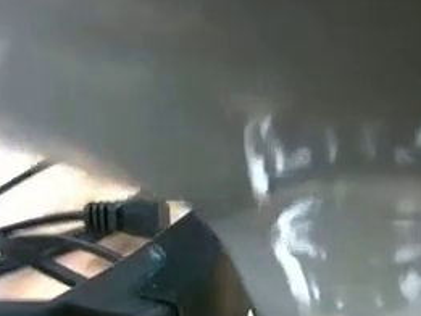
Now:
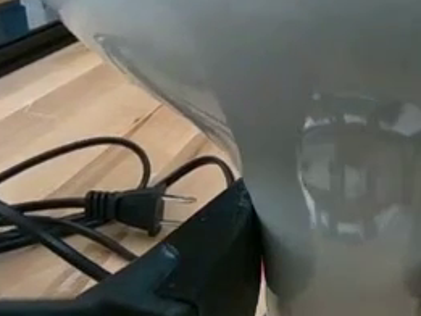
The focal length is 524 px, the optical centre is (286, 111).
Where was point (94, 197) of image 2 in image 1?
[93, 209]
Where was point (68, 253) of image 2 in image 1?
[60, 273]
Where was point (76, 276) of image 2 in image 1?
hidden
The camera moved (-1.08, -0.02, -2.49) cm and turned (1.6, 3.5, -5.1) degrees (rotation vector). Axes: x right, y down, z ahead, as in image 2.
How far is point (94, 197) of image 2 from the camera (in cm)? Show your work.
In image 1: (93, 209)
Lens distortion: small
Corrected for the turn = (93, 209) rotated by (-1.6, -3.5, 5.1) degrees = (46, 207)
Disparity in x = 46 - 94 = -48 px
Pixels from centre = 46 - 286 = -240 px
Depth = (focal length * move right - pixels from centre * move ahead) / disparity = (524 * (-1.08) - (-240) * (-2.49)) / (-48) = (-565.92 - 597.6) / (-48) = -1163.52 / (-48) = 24.2 cm
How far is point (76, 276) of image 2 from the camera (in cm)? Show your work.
In image 1: hidden, so can't triangulate
Estimated depth ≈ 23.1 cm
